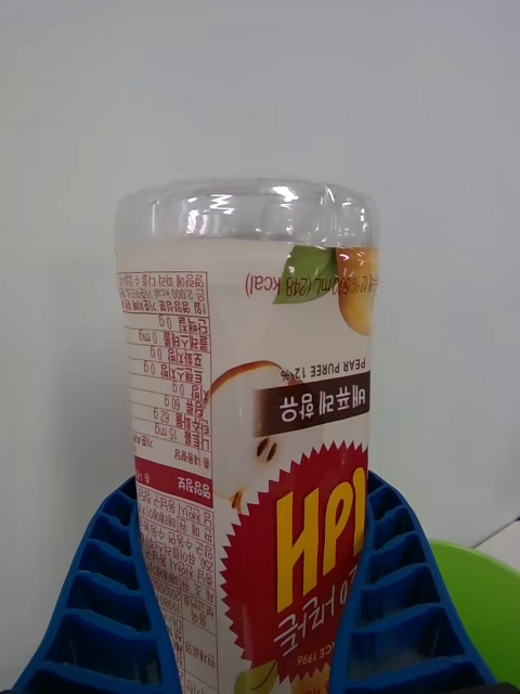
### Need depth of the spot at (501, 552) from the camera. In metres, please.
0.654 metres

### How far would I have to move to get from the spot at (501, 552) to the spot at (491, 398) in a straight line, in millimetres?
275 millimetres

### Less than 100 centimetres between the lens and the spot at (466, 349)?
yep

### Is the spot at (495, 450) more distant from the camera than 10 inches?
yep

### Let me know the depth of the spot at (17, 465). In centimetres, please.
25.7 centimetres

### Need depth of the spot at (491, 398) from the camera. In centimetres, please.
56.0 centimetres

